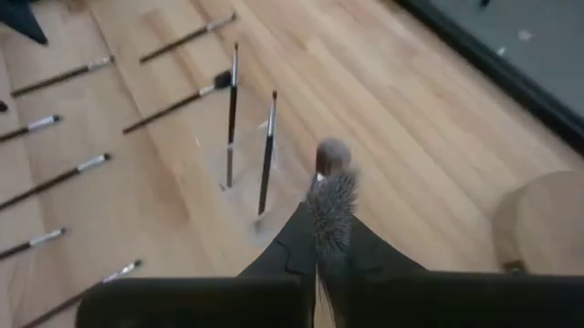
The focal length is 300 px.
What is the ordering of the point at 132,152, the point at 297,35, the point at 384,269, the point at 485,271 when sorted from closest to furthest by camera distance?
the point at 384,269 → the point at 485,271 → the point at 132,152 → the point at 297,35

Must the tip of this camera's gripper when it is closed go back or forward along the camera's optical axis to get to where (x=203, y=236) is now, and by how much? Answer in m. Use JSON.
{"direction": "forward", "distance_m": 0.193}

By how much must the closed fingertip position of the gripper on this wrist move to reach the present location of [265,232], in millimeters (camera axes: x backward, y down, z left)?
(-192, 49, 34)

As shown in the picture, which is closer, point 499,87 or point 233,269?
point 233,269

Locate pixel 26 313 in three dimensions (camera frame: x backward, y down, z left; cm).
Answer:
(-27.9, 14.1, 24.9)

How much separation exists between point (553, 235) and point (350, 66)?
27.7 centimetres

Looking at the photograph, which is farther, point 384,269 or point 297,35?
point 297,35

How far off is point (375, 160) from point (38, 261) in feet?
1.206

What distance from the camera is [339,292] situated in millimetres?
78

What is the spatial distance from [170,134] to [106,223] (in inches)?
4.73

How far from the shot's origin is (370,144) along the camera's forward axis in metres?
0.337

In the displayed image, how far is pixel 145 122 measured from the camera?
0.364 m

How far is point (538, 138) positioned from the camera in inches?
12.99

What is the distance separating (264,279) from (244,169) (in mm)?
300

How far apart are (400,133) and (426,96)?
0.216ft

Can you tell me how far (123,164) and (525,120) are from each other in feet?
1.539

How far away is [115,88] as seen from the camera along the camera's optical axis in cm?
39.0

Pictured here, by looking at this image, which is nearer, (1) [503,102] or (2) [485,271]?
(2) [485,271]

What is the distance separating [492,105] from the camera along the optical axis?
13.84 inches

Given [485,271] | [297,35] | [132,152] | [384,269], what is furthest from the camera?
[297,35]

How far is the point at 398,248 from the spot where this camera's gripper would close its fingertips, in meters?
0.213

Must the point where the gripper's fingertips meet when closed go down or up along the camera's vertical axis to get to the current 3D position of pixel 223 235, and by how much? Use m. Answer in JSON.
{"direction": "down", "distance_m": 0.052}

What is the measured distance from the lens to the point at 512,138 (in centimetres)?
33.2

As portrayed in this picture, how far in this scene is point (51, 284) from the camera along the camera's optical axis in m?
0.289

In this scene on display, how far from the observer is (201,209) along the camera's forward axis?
1.033ft

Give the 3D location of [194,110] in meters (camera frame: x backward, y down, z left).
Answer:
(-0.369, -0.069, 0.118)

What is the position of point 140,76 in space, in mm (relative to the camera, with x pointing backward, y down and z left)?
(-397, -120, 200)
